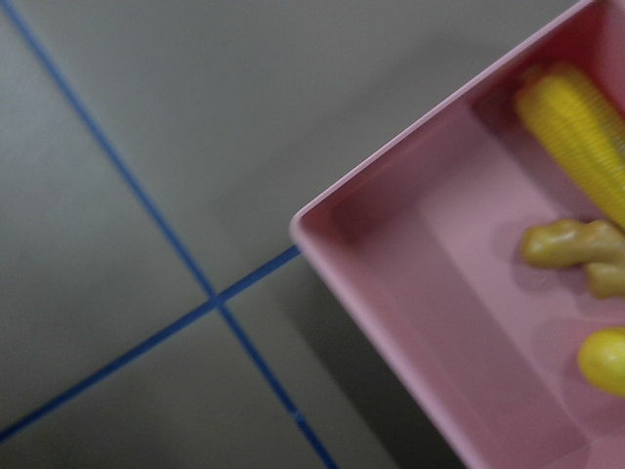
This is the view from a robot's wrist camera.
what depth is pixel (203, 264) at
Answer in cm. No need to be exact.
Roughly 42 centimetres from the viewpoint.
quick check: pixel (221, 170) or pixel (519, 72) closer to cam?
The closer one is pixel (519, 72).
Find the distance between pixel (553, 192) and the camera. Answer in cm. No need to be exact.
The camera is 37 centimetres from pixel (553, 192).
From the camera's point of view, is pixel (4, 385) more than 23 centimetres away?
Yep
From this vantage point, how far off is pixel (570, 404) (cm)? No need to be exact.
Roughly 39 centimetres.
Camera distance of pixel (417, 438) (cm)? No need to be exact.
Roughly 42 centimetres from the viewpoint.
